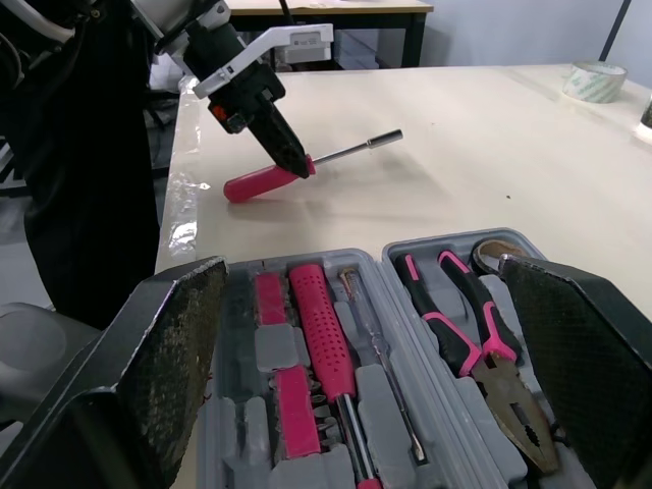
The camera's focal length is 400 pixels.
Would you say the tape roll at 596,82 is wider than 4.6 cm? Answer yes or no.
Yes
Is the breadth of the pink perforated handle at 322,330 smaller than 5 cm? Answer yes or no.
Yes
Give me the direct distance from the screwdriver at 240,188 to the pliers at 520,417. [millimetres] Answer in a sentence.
The straight-line distance between the screwdriver at 240,188 and the pliers at 520,417 is 271 mm.
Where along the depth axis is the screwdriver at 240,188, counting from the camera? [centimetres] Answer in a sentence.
From where the picture was taken, the screwdriver at 240,188 is about 35.7 cm away.
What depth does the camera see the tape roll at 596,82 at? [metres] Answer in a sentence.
The depth of the tape roll at 596,82 is 0.631 m.
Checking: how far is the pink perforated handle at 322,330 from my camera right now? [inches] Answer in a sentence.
From the viewpoint of this photo, the pink perforated handle at 322,330 is 9.3 in away.
